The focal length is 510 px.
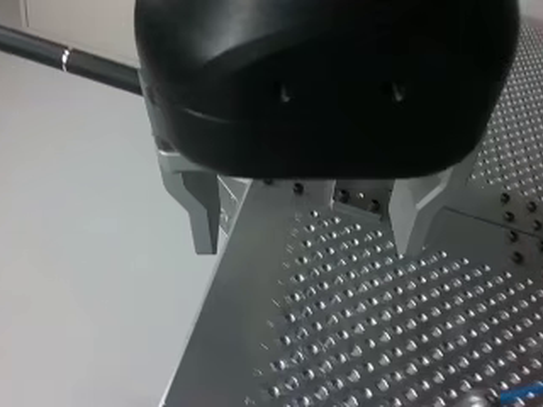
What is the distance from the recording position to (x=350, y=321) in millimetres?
380

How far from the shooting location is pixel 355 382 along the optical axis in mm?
343

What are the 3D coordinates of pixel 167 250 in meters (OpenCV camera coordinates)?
(-0.100, 0.045, 0.492)

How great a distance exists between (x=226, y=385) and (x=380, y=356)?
0.115 metres

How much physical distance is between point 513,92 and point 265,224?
1.685 ft

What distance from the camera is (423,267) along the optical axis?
1.447 ft

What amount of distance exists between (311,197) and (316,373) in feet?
0.586

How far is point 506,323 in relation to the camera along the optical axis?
41.6cm

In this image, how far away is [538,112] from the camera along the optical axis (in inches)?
28.57

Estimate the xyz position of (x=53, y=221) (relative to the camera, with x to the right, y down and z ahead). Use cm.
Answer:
(-20.8, 1.7, 49.1)

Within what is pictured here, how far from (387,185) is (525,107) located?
348 millimetres

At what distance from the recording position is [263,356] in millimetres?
342

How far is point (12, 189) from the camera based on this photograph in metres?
0.514

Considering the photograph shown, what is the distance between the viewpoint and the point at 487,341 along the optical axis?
1.302ft

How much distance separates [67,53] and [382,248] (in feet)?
1.393

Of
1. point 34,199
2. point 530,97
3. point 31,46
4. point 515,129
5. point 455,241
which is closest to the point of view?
point 455,241

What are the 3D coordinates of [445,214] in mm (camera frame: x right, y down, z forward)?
(169, 11, 503)

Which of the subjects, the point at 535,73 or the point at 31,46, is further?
the point at 535,73

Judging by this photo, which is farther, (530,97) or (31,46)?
(530,97)

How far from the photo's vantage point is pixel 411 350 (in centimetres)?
37.4

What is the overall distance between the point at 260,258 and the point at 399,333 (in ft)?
0.392

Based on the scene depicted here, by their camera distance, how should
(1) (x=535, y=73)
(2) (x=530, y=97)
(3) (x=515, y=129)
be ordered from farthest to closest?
(1) (x=535, y=73) > (2) (x=530, y=97) > (3) (x=515, y=129)

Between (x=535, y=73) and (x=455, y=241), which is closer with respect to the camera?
(x=455, y=241)
